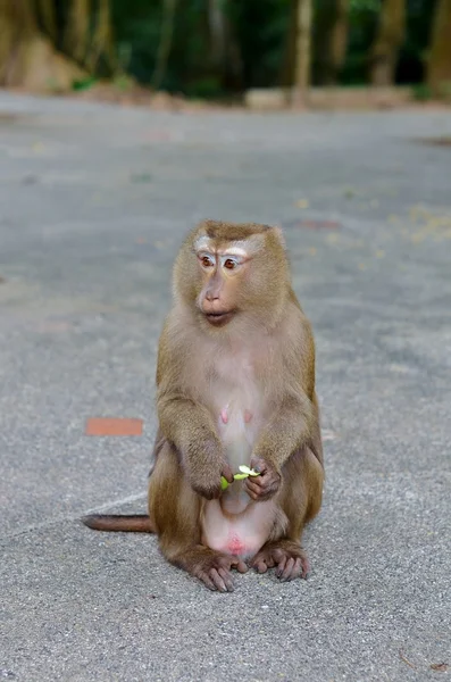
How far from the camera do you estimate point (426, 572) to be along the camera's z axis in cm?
336

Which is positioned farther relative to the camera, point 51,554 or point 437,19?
point 437,19

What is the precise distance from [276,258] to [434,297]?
3.78 meters

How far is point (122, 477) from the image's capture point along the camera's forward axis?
162 inches

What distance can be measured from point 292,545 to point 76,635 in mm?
749

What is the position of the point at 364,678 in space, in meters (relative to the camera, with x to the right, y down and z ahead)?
(0.33, 0.81, 2.77)

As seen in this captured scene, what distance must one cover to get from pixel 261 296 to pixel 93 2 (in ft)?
94.8

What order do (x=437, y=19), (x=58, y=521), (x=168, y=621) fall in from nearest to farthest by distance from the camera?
1. (x=168, y=621)
2. (x=58, y=521)
3. (x=437, y=19)

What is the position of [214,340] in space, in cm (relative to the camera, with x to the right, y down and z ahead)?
(-3, 0, 330)

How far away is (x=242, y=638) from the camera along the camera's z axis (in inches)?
116

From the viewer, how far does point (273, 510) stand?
3387 millimetres

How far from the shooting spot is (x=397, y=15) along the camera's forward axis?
2528 centimetres

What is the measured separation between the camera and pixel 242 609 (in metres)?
3.11

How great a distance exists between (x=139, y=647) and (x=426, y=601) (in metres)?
0.82

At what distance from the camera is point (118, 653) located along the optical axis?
112 inches

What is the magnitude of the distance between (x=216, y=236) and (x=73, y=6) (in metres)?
22.4

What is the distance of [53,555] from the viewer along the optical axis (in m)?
3.45

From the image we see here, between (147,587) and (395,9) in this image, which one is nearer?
(147,587)

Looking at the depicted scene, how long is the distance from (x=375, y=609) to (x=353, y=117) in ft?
56.8

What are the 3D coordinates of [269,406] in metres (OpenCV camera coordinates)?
(0.13, 0.19, 3.33)

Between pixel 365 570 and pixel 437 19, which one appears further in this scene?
pixel 437 19

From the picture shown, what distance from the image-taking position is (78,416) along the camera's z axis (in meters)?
4.77

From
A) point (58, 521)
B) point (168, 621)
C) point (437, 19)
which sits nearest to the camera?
point (168, 621)
